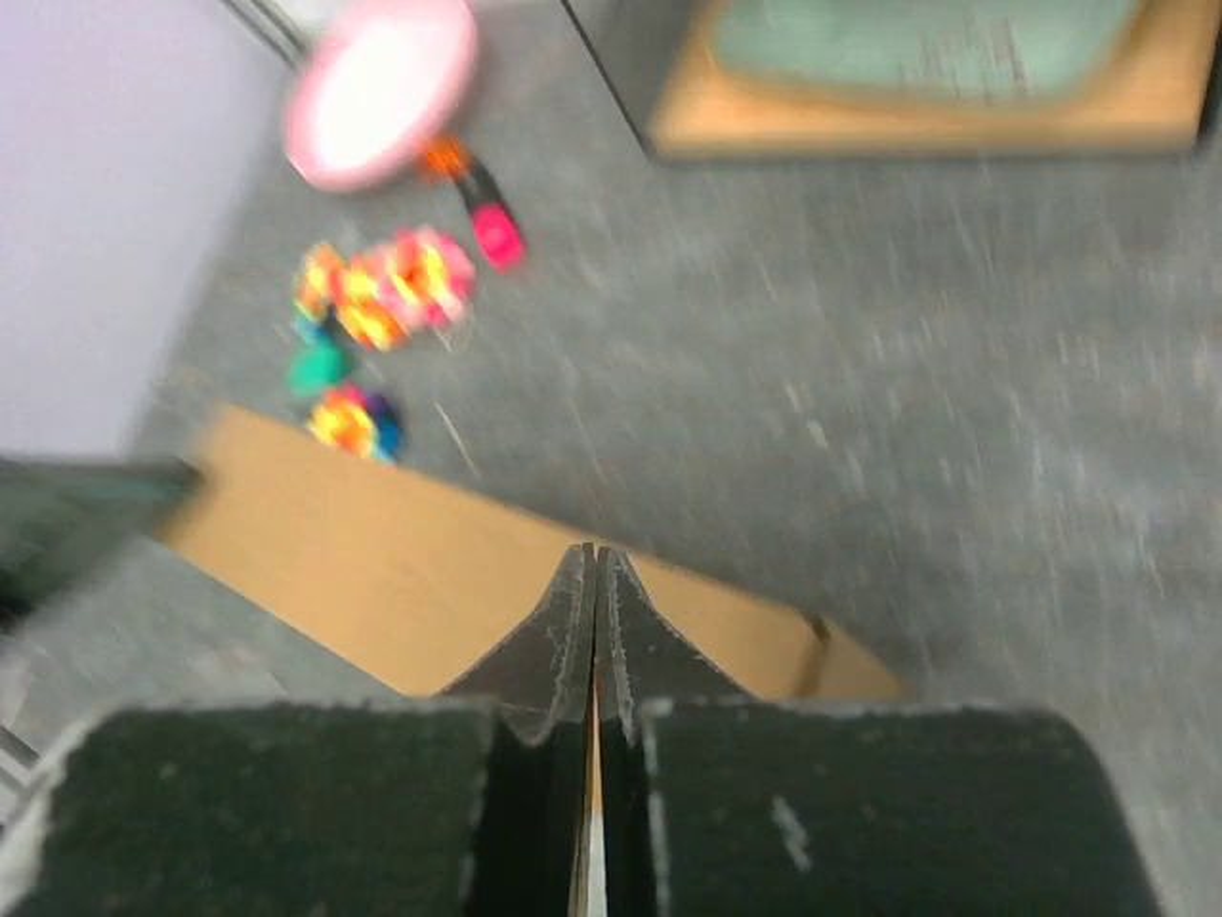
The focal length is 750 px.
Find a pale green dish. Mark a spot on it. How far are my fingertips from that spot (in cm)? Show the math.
Where the fingertips would meet: pixel (597, 564), depth ≈ 14.9 cm
Pale green dish: pixel (940, 48), depth ≈ 39.6 cm
Forward = object depth − fingertip depth = 39.6 − 14.9 = 24.7 cm
Right of the fingertips ≈ 18.0 cm
Down from the fingertips ≈ -24.1 cm
Total distance = √(forward² + right² + down²) = √(24.7² + 18.0² + (-24.1)²) = 38.9 cm
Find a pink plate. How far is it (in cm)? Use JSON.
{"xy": [384, 81], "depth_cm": 65.4}
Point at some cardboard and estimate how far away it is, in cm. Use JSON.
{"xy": [358, 549], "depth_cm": 24.8}
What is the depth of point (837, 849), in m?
0.030
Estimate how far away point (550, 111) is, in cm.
55.4
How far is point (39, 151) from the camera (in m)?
0.635
